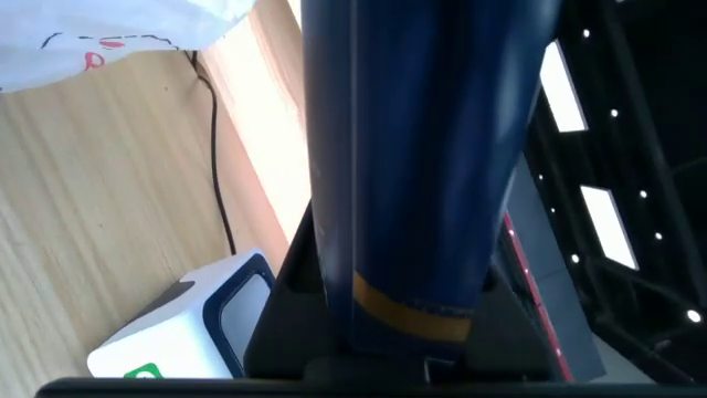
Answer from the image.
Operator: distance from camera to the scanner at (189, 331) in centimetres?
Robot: ~15.7 centimetres.
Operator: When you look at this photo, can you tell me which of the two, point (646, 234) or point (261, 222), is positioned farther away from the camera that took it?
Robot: Point (646, 234).
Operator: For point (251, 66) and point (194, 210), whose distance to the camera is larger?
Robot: Point (251, 66).
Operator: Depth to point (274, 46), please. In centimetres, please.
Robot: ~52.4 centimetres.
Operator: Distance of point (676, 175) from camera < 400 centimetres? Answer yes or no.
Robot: Yes.
